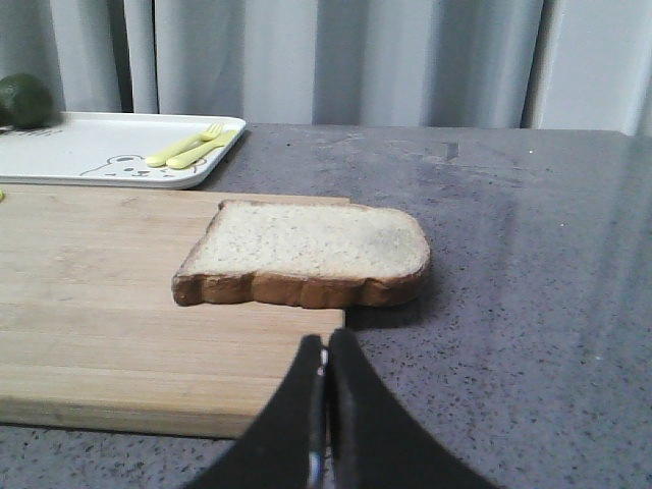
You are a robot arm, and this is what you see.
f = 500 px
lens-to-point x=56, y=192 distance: 41.2 centimeters
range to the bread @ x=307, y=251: 29.1 centimeters
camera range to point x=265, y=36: 72.0 centimeters
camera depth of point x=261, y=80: 74.7 centimeters
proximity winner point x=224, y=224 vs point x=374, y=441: Point x=374, y=441
